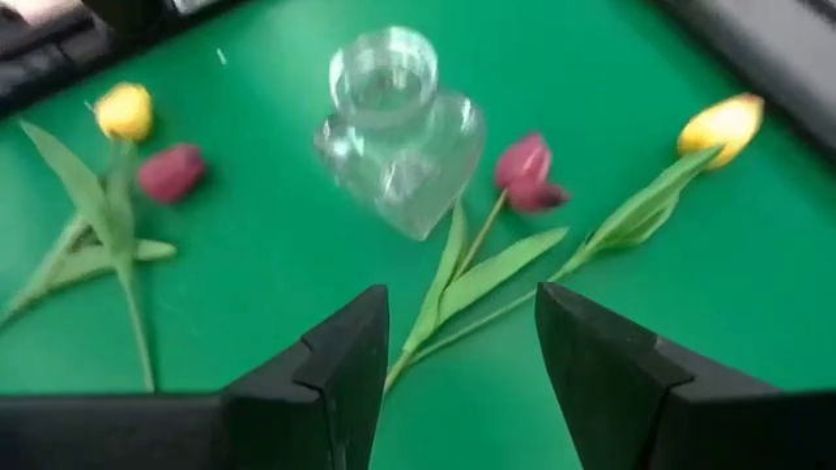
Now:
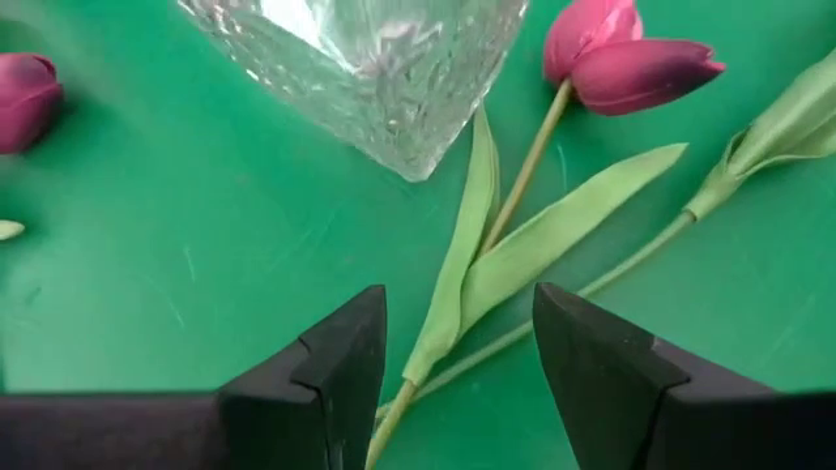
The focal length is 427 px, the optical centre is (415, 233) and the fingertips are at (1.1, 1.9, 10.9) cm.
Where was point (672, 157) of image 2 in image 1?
[559, 236]
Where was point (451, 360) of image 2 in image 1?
[432, 340]
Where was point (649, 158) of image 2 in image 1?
[547, 235]
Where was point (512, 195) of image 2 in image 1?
[471, 251]
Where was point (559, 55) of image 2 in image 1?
[503, 174]
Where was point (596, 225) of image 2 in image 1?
[513, 272]
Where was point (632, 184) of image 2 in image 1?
[537, 250]
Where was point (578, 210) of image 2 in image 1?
[507, 261]
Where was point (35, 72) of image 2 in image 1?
[192, 156]
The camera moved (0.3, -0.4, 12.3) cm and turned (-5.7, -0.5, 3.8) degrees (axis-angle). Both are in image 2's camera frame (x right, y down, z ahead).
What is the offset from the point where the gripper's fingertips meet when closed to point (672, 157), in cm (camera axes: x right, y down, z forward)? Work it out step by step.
Same point in image 1: (559, 236)
Lens distortion: small
Without the rotation = (559, 236) rotated by (5.7, 0.5, -3.8) degrees = (562, 184)
Parallax in x = 562 − 672 = -110 px
Pixels from centre = 562 − 415 = 147 px
Depth = (focal length × move right − pixels from centre × move ahead) ÷ parallax = (427 × 0.3 − 147 × 12.3) ÷ (-110) = (128.1 − 1808.1) ÷ (-110) = -1680 ÷ (-110) = 15.3 cm
Right of the camera = (x − centre x) × depth ÷ focal length = (672 − 415) × 15.3 ÷ 427 = 9.2 cm
Down from the camera = (y − centre y) × depth ÷ focal length = (157 − 233) × 15.3 ÷ 427 = -2.7 cm
Offset = (right, down, depth) − fingertips = (9.2, -2.7, 15.3) − (1.1, 1.9, 10.9) = (8.1, -4.6, 4.4) cm
Between the fingers? no
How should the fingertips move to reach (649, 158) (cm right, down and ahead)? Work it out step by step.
Same point in image 1: (547, 235)
Lens distortion: small
Without the rotation = (547, 235) rotated by (5.7, 0.5, -3.8) degrees = (550, 183)
Parallax in x = 550 − 649 = -99 px
Pixels from centre = 550 − 415 = 135 px
Depth = (focal length × move right − pixels from centre × move ahead) ÷ parallax = (427 × 0.3 − 135 × 12.3) ÷ (-99) = (128.1 − 1660.5) ÷ (-99) = -1532.4 ÷ (-99) = 15.5 cm
Right of the camera = (x − centre x) × depth ÷ focal length = (649 − 415) × 15.5 ÷ 427 = 8.5 cm
Down from the camera = (y − centre y) × depth ÷ focal length = (158 − 233) × 15.5 ÷ 427 = -2.7 cm
Offset = (right, down, depth) − fingertips = (8.5, -2.7, 15.5) − (1.1, 1.9, 10.9) = (7.4, -4.6, 4.6) cm
Between the fingers? no
